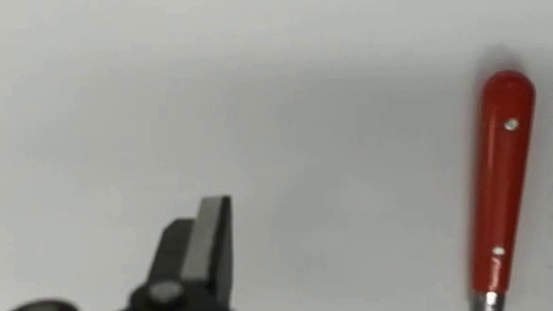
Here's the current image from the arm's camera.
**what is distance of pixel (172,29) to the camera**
Approx. 237 millimetres

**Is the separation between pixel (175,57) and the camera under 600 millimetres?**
Yep

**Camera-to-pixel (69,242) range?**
Approx. 270 millimetres

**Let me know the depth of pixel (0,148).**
Approx. 255 millimetres

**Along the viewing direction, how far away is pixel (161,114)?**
Approx. 249 millimetres

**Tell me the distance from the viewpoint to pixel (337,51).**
Approx. 238 millimetres

